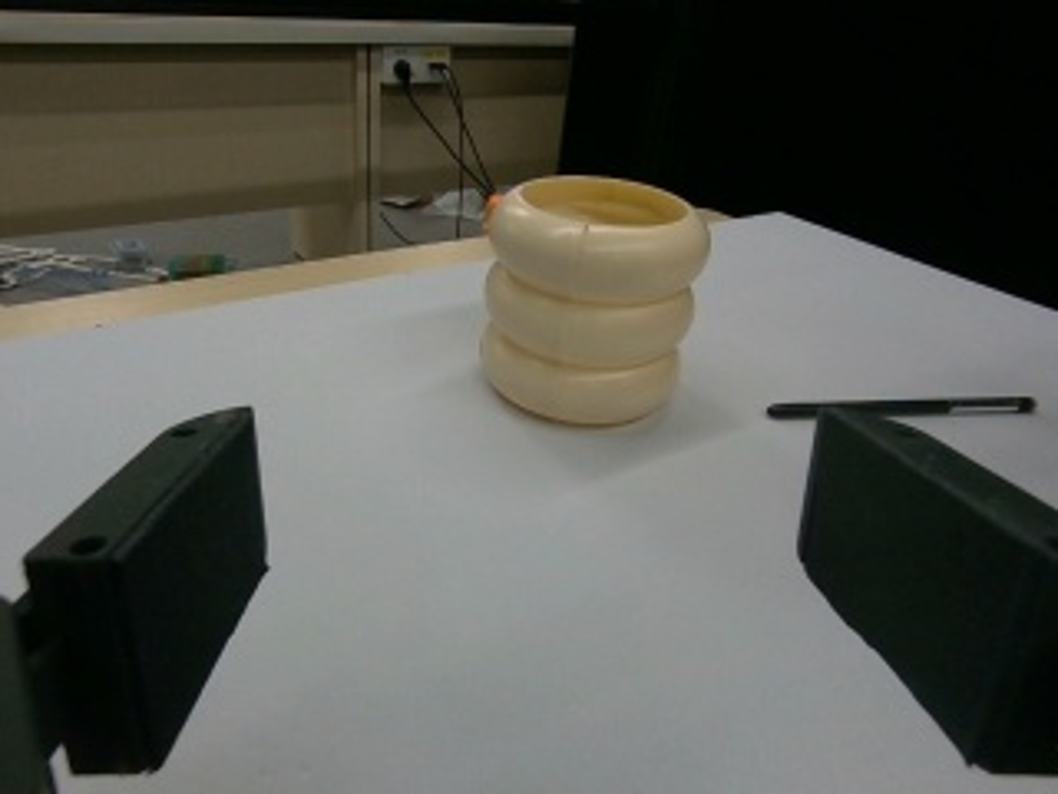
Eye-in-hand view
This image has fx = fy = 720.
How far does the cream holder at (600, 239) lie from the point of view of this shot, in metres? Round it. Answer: about 0.29 m
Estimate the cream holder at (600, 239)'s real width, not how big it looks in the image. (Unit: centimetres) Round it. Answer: about 10 cm
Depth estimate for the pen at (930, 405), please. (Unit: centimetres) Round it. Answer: about 38 cm
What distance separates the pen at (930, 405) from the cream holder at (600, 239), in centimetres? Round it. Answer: about 22 cm
